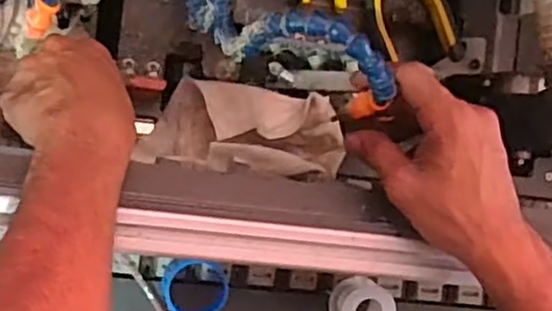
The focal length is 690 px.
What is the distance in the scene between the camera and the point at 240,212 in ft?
1.530

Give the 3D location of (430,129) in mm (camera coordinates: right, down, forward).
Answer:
(96, -16, 441)

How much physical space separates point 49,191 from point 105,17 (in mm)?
243

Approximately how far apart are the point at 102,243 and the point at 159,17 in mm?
275

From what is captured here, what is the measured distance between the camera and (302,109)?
53.3cm

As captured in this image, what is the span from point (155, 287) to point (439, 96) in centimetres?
27.3

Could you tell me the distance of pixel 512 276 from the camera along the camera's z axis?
415 millimetres

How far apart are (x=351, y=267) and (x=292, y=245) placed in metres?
0.043

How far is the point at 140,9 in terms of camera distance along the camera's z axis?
570 millimetres

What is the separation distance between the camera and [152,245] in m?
0.435

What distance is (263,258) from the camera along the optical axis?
1.511 feet

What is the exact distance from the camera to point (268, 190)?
0.481m

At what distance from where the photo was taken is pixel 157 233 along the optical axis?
0.436 meters

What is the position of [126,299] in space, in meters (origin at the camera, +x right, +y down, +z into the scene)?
(-0.120, 0.116, 0.541)

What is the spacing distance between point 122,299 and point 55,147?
7.67 inches

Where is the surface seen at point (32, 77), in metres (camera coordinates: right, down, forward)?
(-0.160, -0.051, 0.445)

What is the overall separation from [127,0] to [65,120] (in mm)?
198

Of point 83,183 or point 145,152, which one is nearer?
point 83,183

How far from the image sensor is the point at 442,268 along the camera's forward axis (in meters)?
0.482
